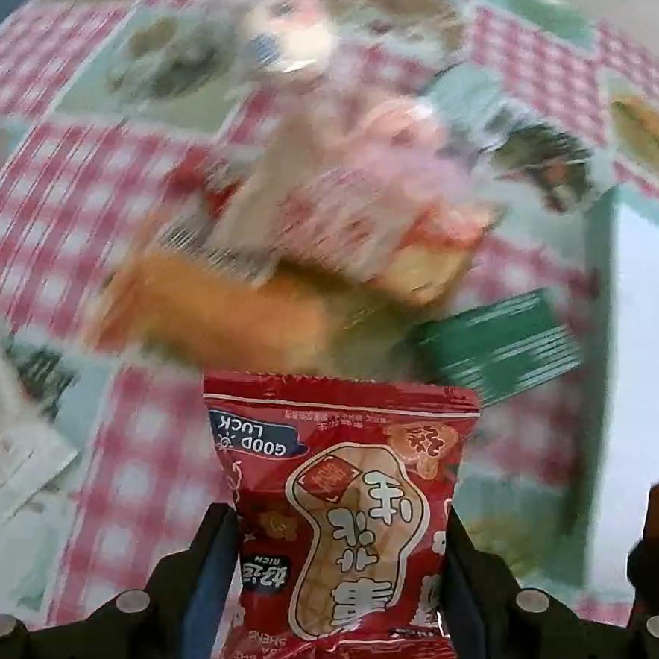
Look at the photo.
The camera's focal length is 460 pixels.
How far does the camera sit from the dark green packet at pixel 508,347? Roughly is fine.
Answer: Close to 19 cm.
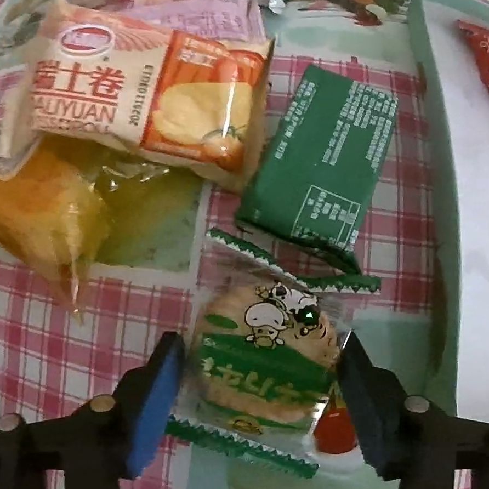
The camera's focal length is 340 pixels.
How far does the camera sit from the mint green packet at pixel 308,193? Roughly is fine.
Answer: Close to 11 cm.
